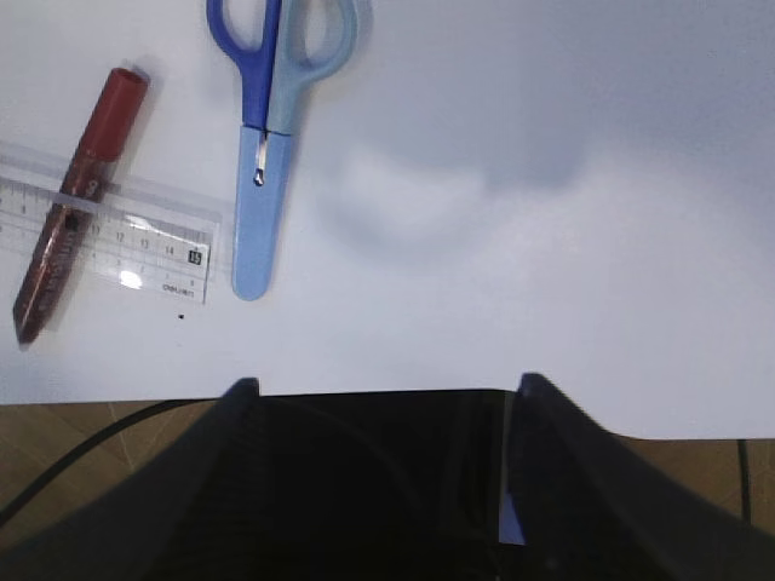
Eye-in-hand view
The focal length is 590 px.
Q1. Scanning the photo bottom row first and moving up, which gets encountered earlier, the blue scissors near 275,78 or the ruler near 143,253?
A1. The ruler

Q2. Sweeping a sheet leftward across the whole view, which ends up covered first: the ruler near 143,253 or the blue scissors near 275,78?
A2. The blue scissors

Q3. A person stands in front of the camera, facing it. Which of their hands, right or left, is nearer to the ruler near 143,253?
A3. Right

